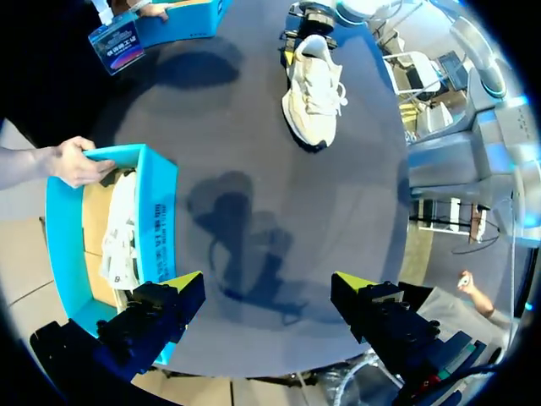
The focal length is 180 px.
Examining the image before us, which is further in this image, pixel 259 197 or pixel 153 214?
pixel 259 197

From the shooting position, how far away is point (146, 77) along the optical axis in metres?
0.290

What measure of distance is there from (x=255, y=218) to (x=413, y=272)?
2171 mm

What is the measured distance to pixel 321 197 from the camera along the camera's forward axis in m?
0.379

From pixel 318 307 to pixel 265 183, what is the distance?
0.326 meters

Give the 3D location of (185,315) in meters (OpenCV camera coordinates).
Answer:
(-0.046, 0.060, 0.077)

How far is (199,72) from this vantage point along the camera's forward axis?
12.54 inches

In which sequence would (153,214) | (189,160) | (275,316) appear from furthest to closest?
(275,316) > (189,160) > (153,214)

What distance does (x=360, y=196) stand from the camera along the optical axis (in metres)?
0.400

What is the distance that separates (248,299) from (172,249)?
0.190 m

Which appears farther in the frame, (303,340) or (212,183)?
(303,340)

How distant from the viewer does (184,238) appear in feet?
1.073

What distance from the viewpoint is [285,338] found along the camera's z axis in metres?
0.373

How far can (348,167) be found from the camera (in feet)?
1.284

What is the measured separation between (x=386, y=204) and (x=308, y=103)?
0.338 m

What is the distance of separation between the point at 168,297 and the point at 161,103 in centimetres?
42.0

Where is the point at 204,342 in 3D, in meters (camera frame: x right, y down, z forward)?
(-0.162, 0.340, 0.334)

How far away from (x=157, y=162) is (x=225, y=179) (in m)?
0.140

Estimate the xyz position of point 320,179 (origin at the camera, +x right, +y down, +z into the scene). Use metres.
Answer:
(0.113, -0.060, 0.378)

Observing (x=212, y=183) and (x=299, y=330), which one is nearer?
(x=212, y=183)

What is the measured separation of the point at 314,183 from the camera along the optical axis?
375 millimetres

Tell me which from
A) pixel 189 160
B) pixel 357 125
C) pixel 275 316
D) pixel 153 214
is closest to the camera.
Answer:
pixel 153 214

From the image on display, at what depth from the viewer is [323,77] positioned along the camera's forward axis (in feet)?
0.890
